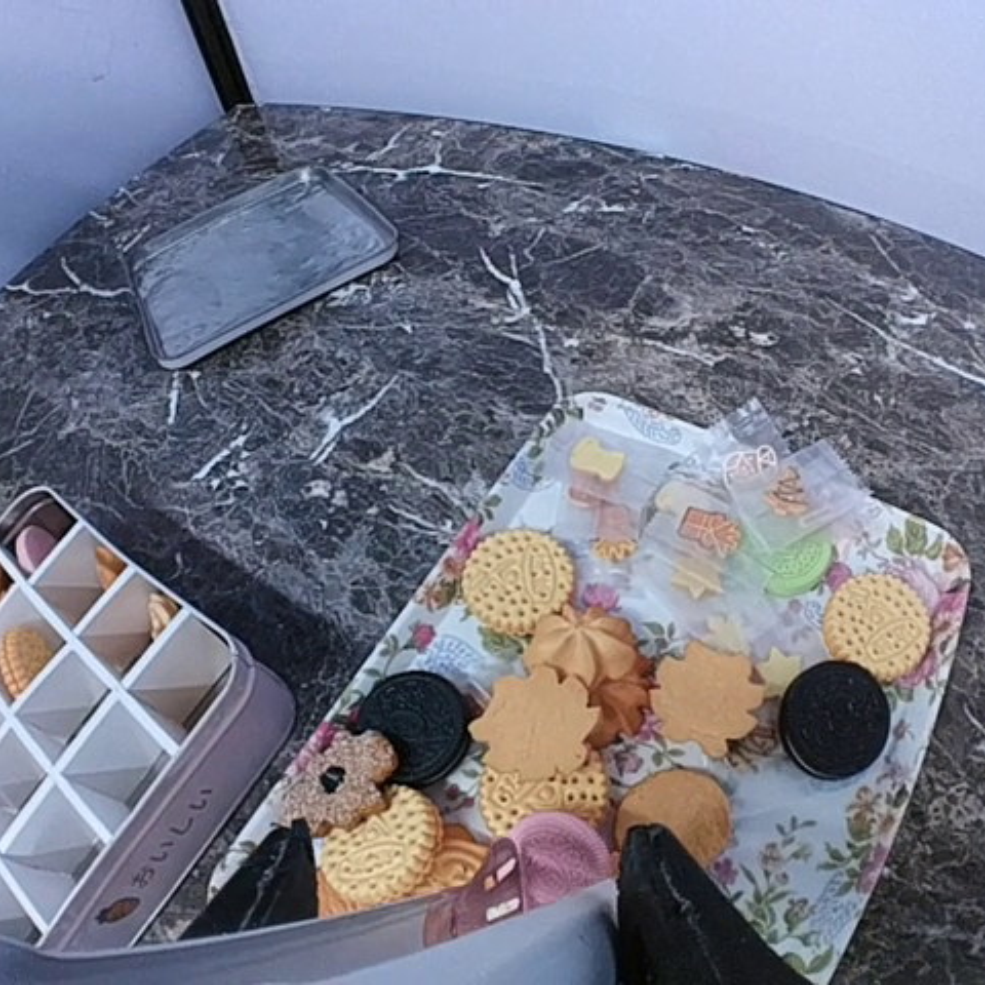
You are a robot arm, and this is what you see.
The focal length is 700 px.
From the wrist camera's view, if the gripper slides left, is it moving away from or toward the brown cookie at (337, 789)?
Toward
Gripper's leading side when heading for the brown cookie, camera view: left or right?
Left
